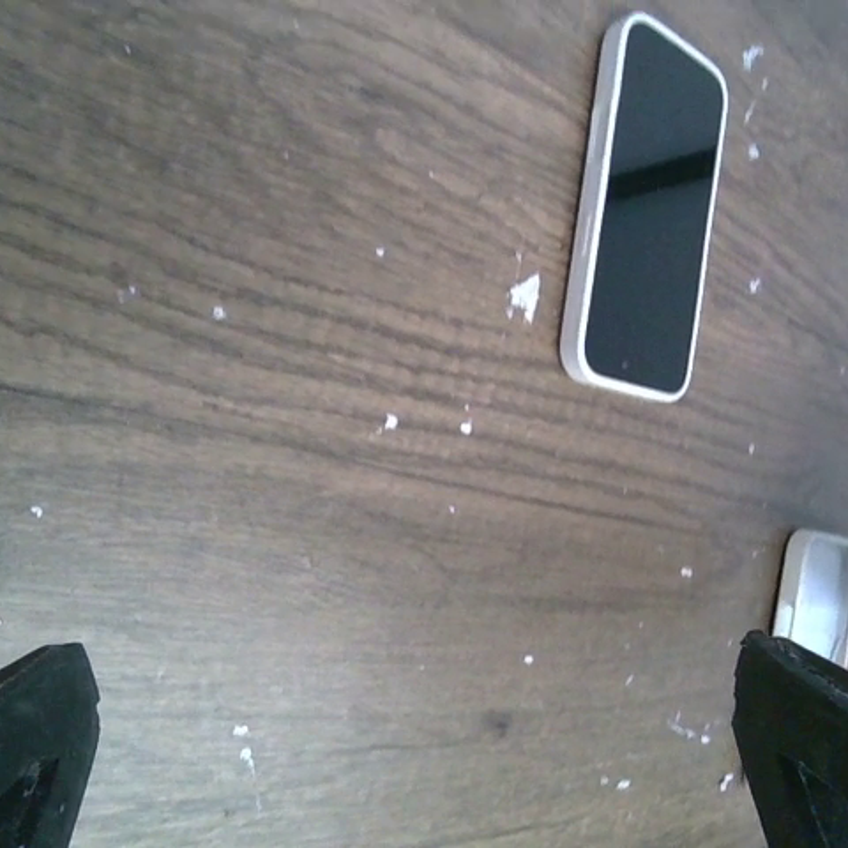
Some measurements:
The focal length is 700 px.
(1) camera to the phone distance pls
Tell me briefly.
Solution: Approximately 28.7 centimetres.
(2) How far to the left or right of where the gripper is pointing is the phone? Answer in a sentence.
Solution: I'd say 10.2 centimetres right.
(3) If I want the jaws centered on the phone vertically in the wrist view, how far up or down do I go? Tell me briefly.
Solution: 6.2 centimetres up in the tool frame.
